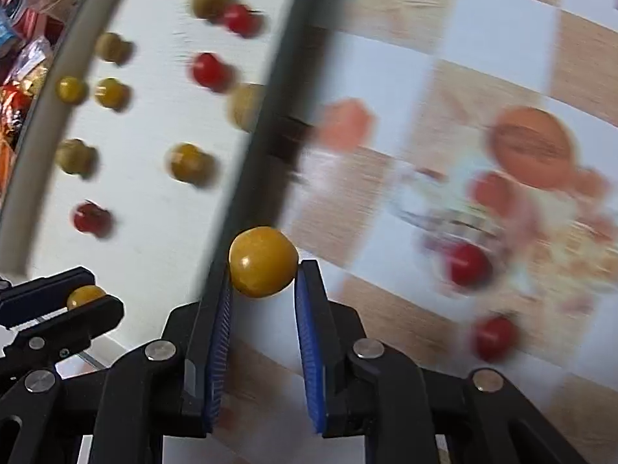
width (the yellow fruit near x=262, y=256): 0.8 inches
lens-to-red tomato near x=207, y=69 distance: 9.5 inches
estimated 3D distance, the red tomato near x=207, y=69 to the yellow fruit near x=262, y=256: 6.1 inches
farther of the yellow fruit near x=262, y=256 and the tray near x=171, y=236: The tray
